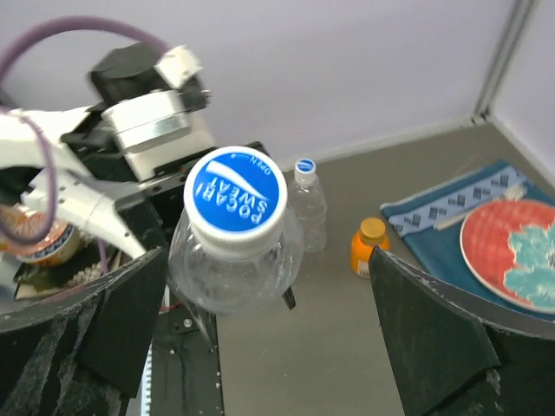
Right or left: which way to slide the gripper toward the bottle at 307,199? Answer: right
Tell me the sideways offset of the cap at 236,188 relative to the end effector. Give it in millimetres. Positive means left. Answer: 9
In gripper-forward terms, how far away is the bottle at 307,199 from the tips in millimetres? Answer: 281
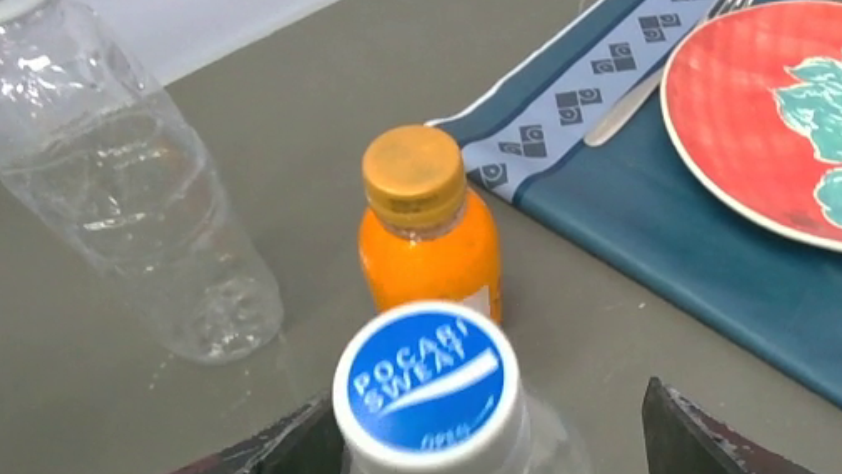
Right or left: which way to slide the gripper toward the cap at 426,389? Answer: left
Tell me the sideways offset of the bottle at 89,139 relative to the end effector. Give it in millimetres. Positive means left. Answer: 139
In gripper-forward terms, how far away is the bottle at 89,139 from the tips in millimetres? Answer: 103
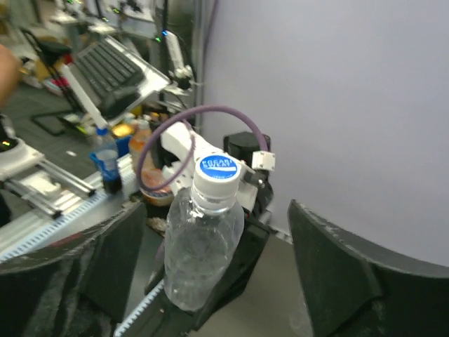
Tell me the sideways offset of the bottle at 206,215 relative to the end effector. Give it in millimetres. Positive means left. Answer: 8
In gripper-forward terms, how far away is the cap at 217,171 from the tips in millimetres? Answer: 30
